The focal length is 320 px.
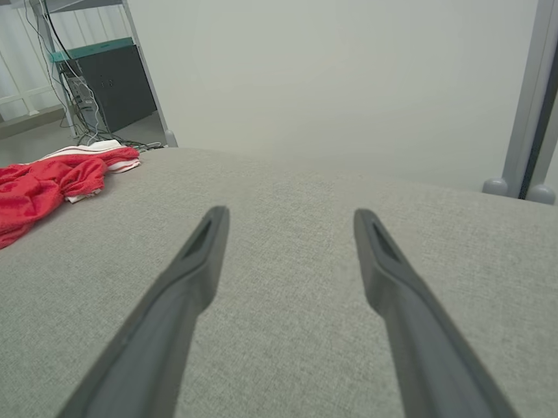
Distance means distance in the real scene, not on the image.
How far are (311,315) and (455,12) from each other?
514 mm

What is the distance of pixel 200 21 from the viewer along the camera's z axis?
76.4 centimetres

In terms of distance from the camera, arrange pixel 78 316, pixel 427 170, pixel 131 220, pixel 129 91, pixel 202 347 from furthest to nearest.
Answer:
1. pixel 129 91
2. pixel 427 170
3. pixel 131 220
4. pixel 78 316
5. pixel 202 347

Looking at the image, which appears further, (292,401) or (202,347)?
(202,347)

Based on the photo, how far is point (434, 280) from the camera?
0.217m

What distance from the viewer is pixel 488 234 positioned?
9.93 inches

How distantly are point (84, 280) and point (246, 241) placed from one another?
142mm

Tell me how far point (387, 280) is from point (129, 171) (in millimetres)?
508

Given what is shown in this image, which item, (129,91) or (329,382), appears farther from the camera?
(129,91)

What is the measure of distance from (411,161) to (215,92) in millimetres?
545

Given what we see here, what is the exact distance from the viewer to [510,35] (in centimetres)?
43.2

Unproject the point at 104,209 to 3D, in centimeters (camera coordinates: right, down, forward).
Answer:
(-21.1, -0.1, 39.4)

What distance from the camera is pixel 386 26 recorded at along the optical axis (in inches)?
20.72

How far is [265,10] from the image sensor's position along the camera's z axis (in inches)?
25.50

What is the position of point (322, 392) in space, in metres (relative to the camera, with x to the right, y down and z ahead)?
(0.023, 0.097, 0.167)

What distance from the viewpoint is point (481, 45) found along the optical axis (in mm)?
459

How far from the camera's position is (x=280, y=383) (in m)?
0.175

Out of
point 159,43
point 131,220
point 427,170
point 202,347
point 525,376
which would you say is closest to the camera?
point 525,376

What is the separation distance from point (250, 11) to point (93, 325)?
0.678 m

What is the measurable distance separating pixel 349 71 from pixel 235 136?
0.396m

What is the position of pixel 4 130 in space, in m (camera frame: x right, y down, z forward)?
(-2.138, -0.612, 2.485)

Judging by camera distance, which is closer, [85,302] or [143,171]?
[85,302]

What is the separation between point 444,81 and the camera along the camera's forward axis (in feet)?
1.690
